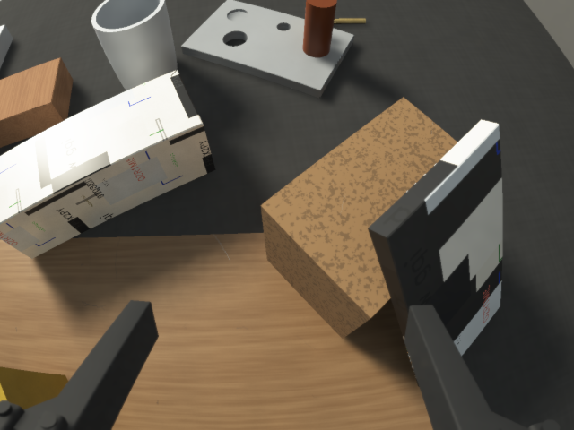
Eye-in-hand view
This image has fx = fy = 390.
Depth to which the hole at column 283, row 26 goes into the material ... 1.0 centimetres
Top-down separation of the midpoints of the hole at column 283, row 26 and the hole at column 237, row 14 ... 5.4 centimetres
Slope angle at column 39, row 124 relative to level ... 90 deg
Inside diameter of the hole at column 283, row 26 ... 1.5 centimetres
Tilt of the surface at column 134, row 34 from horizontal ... 90 deg
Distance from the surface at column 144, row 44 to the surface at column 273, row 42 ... 12.9 centimetres
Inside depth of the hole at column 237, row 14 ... 0.3 centimetres
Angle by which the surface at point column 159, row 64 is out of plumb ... 3 deg
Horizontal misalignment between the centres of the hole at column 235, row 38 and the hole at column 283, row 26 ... 5.2 centimetres
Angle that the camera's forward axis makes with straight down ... 24 deg
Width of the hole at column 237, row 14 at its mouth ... 2.3 centimetres
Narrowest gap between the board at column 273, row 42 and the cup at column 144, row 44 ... 1.0 centimetres
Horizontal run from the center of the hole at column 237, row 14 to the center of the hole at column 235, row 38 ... 4.1 centimetres
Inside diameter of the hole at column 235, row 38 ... 2.5 centimetres
